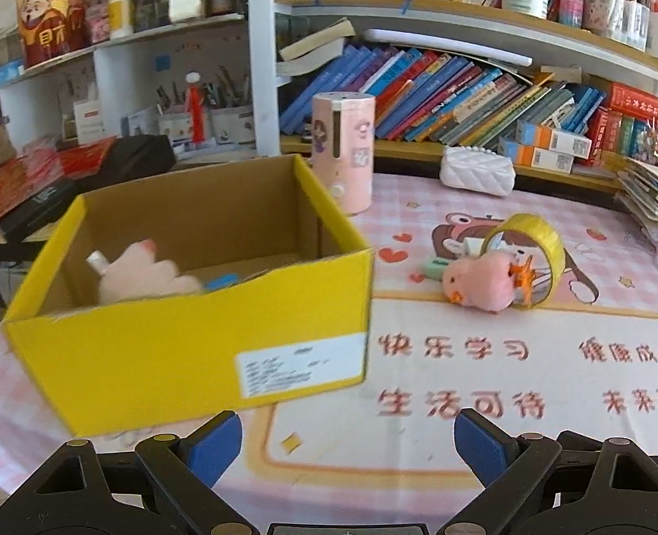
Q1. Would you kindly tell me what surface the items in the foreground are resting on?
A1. A desk with a printed cover

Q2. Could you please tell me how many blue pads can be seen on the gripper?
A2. There are two blue pads on the gripper.

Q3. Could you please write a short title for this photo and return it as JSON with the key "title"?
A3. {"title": "Yellow Box and Pink Plush Toys on a Desk"}

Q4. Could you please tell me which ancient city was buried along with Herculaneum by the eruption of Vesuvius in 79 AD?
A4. Pompeii

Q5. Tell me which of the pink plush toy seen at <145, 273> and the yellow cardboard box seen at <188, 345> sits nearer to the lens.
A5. yellow cardboard box

